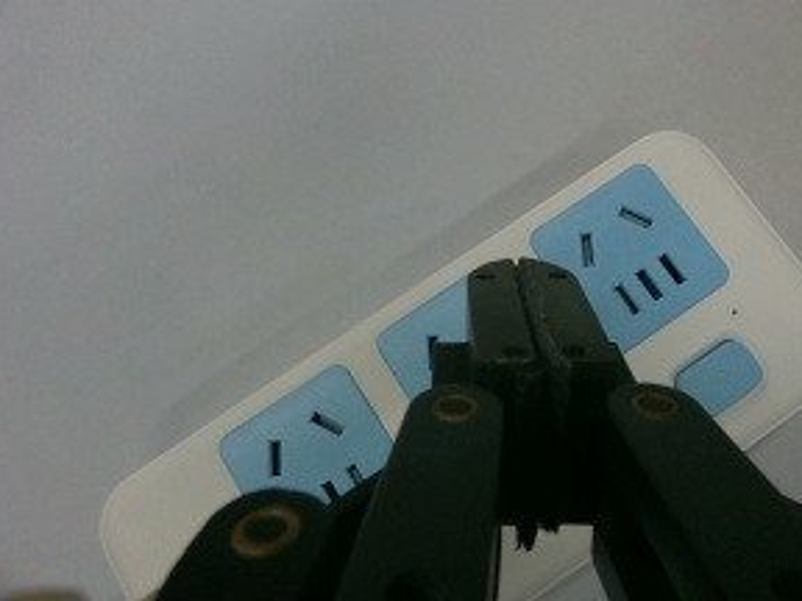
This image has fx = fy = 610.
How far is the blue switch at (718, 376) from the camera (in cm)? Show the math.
Real span ≈ 1.1 cm
Endpoints: (703, 357), (736, 398)
Span in pixels = √((736 − 703)² + (398 − 357)²) = 53 px
Distance = focal length × real span ÷ span in pixels = 610 × 1.1 ÷ 53 = 12.7 cm
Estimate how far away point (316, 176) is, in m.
0.18
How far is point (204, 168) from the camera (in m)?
0.18
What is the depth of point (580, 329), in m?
0.08
